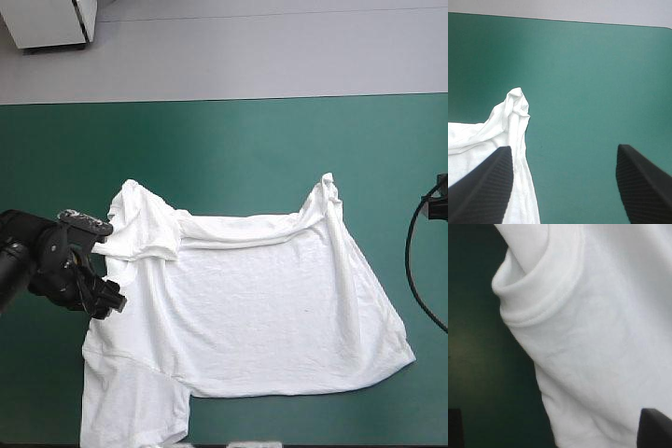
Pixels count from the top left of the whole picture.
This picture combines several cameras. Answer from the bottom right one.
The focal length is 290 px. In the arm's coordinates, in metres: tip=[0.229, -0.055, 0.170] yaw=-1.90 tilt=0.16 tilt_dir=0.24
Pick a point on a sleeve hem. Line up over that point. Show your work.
Sleeve hem: pixel (540, 301)
Spot straight below the gripper: (560, 372)
Gap right in the picture ≈ -0.013 m
Gap up in the picture ≈ 0.046 m
Picture right, in the arm's axes = (cos(yaw), sin(yaw)) = (cos(-1.90), sin(-1.90)) = (-0.323, -0.946)
Picture up, in the arm's axes = (-sin(yaw), cos(yaw)) = (0.946, -0.323)
Move = gap right × picture right + gap up × picture up = -0.013 × (-0.323, -0.946) + 0.046 × (0.946, -0.323) = (0.048, -0.003) m
Goal = tip + move = (0.229, -0.055) + (0.048, -0.003) = (0.277, -0.058) m
Distance to move = √(0.048² + (-0.003)²) = 0.048 m
Lined up before moving (within 0.02 m)? 0.048 ≥ 0.02, so no
